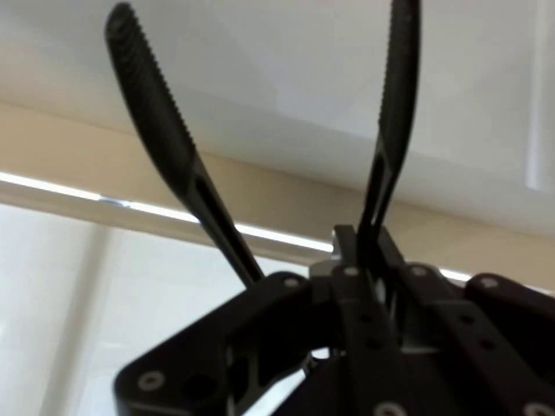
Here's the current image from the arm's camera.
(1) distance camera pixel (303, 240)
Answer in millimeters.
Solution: 678 millimeters
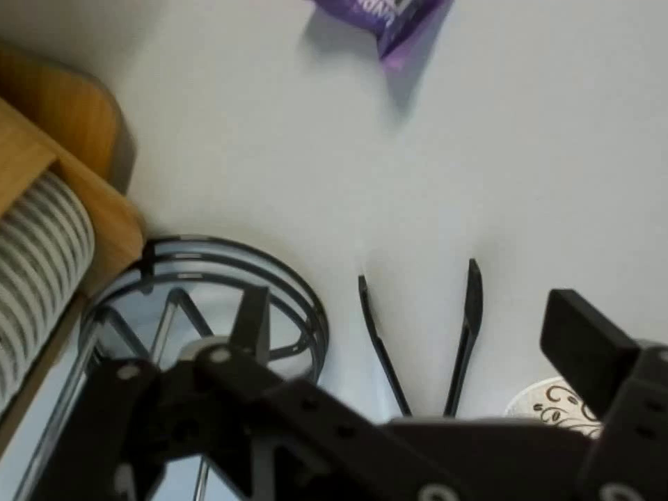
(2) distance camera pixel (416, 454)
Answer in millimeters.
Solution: 78 millimeters
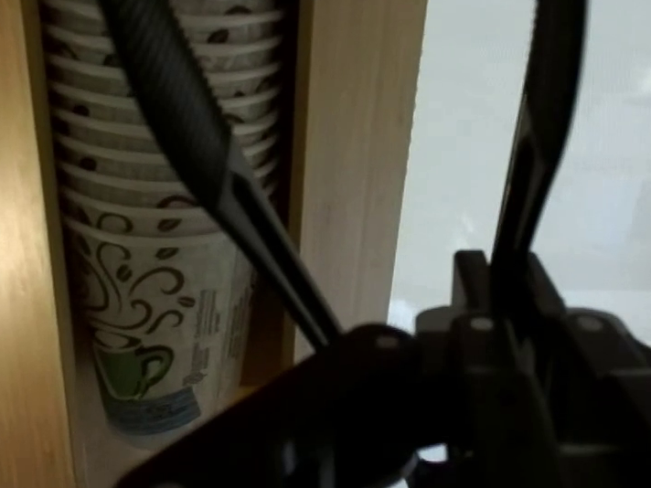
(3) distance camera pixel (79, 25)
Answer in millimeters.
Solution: 213 millimeters
